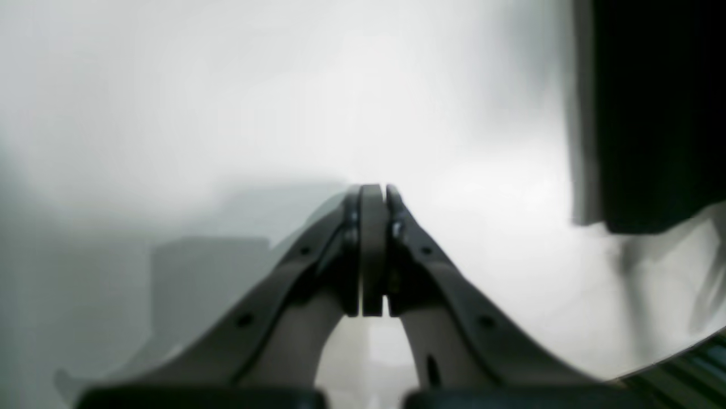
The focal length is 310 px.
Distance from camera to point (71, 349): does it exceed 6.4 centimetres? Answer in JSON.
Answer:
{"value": true}
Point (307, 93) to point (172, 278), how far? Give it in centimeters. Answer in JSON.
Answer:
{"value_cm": 9.6}
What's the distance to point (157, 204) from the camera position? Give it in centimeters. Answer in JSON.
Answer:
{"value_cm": 12.3}
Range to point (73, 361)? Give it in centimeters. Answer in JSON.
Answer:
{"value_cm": 13.1}
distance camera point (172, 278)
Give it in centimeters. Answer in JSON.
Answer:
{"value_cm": 13.0}
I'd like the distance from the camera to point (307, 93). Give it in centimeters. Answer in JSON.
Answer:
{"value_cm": 12.2}
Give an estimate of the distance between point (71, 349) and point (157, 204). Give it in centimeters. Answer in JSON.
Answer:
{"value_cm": 7.6}
